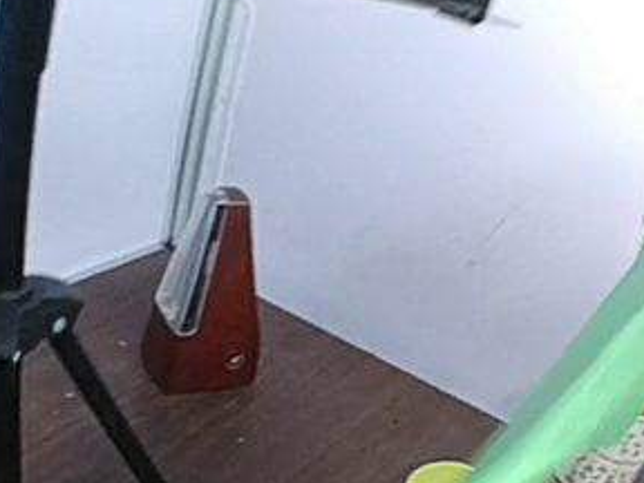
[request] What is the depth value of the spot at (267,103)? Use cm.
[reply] approx. 97.8cm
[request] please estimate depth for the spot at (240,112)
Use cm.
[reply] approx. 100.4cm
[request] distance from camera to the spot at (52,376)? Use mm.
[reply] approx. 705mm
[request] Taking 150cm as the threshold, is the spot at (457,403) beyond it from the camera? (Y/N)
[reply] N
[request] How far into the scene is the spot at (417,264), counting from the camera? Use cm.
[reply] approx. 91.7cm
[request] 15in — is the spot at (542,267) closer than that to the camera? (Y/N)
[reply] N
